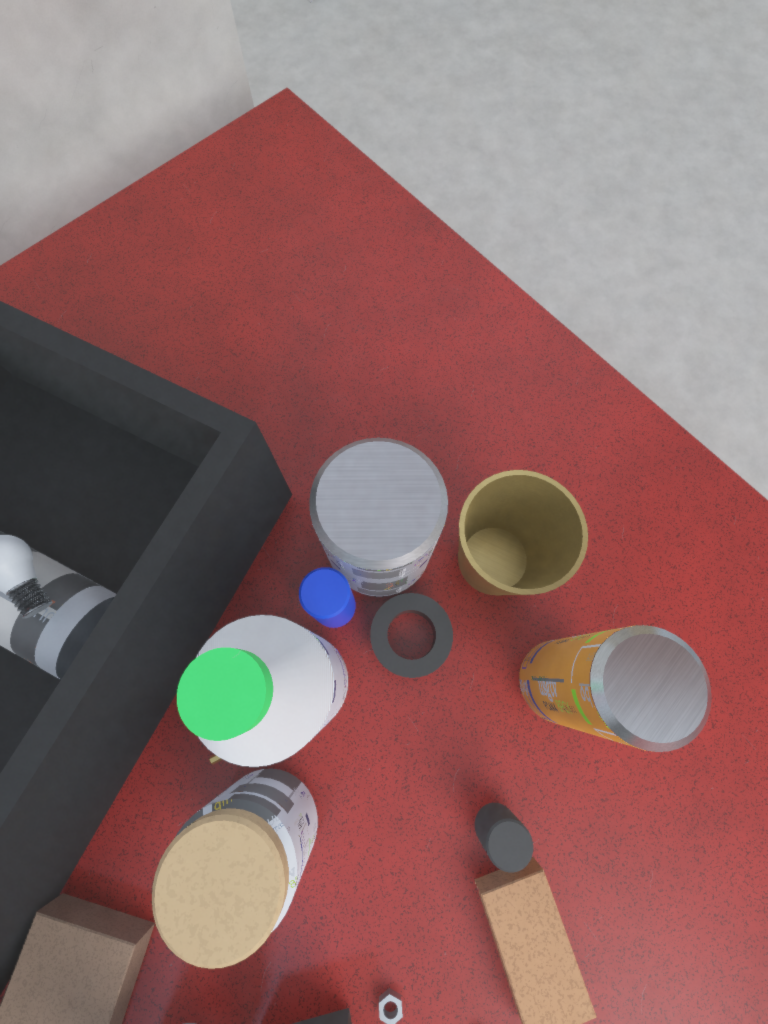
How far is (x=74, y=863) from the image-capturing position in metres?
0.321

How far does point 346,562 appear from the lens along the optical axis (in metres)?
0.273

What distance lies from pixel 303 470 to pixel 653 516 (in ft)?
0.862

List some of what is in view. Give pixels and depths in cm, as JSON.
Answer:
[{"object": "jar", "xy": [234, 869], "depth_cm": 23.0}, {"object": "can", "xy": [620, 686], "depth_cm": 22.9}]

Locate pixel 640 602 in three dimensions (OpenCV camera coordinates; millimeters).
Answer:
(181, 64, 373)

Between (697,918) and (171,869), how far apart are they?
308 millimetres

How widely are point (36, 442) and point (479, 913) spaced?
0.445 meters

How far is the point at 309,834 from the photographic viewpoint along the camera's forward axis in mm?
292

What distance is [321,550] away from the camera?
38.3cm

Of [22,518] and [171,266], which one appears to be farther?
[171,266]

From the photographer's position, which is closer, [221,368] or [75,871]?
[75,871]

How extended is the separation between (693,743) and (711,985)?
0.430ft

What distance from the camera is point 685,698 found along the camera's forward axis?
0.228 m

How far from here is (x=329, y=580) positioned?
307mm

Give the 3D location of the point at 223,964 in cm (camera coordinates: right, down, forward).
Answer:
(-6.7, 18.9, 22.1)

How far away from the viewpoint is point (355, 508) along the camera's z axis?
277 mm

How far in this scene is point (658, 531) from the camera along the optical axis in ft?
1.272

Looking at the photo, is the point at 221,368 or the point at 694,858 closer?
the point at 694,858
